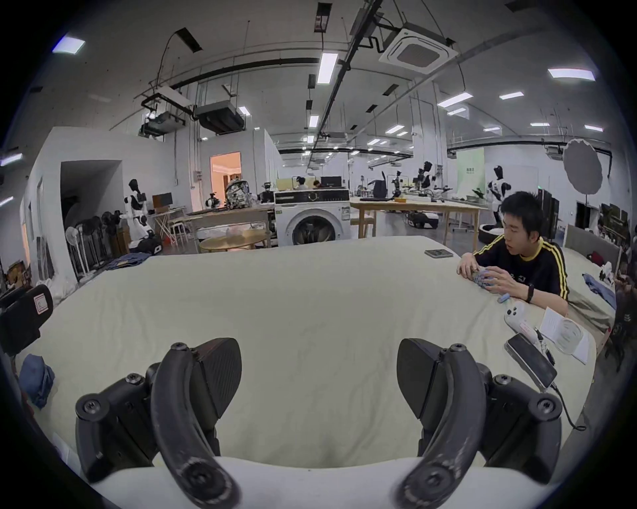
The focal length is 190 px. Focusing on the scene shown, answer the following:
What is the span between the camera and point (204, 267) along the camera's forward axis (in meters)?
0.735

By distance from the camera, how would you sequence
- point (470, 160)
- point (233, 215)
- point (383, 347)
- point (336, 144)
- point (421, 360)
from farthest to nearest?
point (336, 144), point (470, 160), point (233, 215), point (383, 347), point (421, 360)

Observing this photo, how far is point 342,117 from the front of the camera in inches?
299.70

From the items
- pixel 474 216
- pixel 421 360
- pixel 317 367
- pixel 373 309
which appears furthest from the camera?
pixel 474 216

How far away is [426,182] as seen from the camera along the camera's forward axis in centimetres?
358.7

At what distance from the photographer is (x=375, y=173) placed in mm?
7823

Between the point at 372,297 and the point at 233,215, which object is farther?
the point at 233,215

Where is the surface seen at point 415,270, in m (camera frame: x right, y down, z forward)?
(0.357, 0.058, 0.631)

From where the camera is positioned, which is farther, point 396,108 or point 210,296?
point 396,108

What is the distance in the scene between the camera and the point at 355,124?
25.765 feet

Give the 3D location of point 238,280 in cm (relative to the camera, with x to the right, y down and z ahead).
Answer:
(-28.0, 9.2, 61.9)

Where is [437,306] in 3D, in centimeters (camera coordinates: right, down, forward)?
(31.3, 13.6, 42.0)

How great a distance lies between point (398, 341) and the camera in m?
0.334

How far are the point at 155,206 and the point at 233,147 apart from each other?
317.5cm

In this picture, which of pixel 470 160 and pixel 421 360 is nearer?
pixel 421 360

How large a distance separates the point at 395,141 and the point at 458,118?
362.3 cm

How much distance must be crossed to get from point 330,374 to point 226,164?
283.91 inches

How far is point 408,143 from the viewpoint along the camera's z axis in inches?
287.88

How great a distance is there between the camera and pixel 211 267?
740 mm

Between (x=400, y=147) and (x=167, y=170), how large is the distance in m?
9.500

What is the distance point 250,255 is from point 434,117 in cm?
763.8

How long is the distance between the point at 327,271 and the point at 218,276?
1.359 feet

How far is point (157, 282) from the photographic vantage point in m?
0.576
